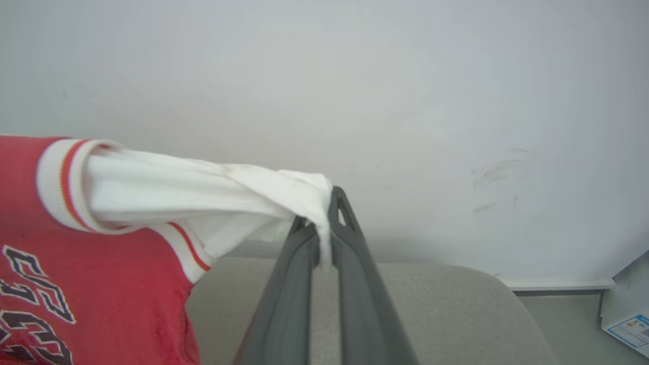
The surface at [426, 350] is it farther from camera than the surface at [421, 233]? Write 1 for yes and 0 for no.
0
Check whether the distance from the camera to the surface at [382, 77] exceeds 600 mm. Write 1 for yes and 0 for no.
0
Quick one: depth of the surface at [421, 312]?
Around 359 mm.
